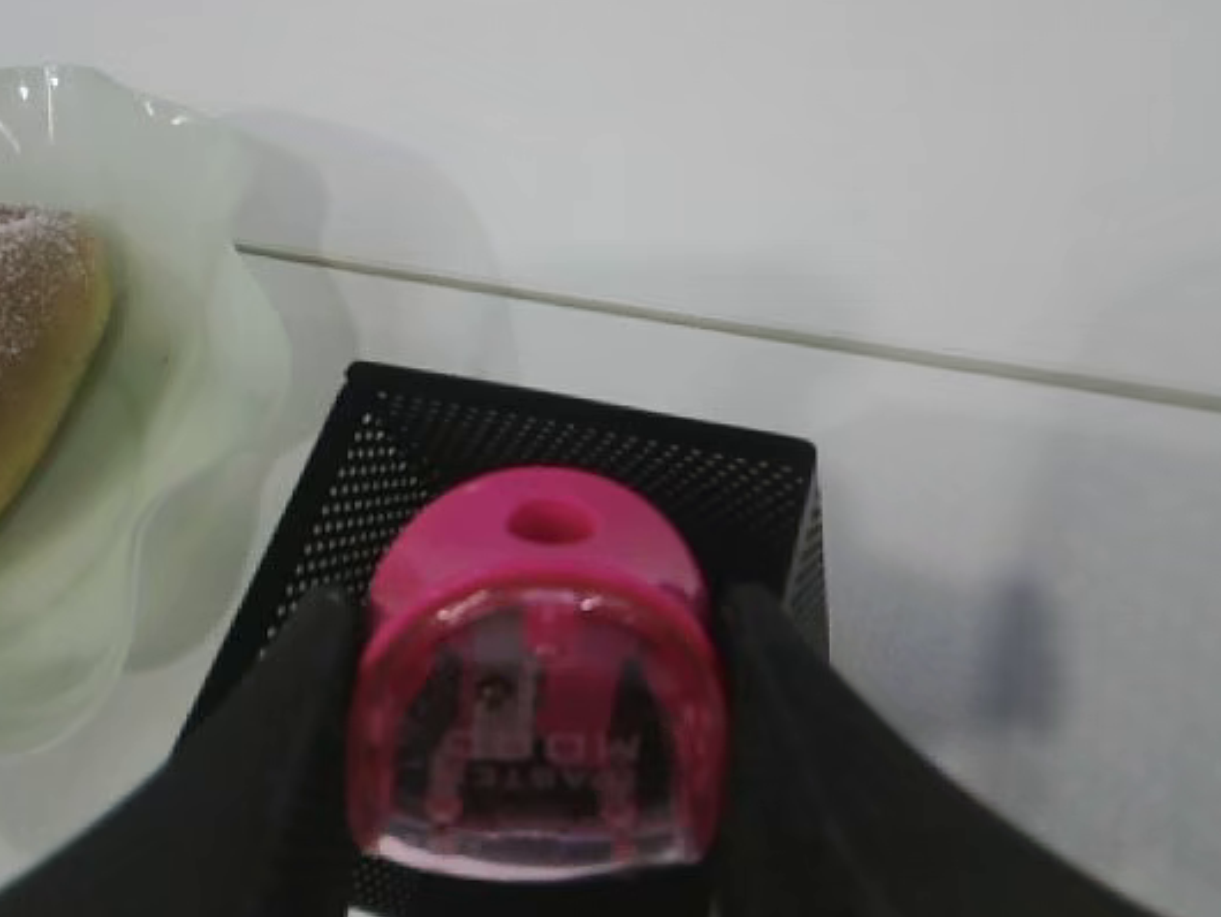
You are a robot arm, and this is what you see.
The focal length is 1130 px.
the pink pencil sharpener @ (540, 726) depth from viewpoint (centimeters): 10.7
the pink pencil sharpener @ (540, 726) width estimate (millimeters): 32
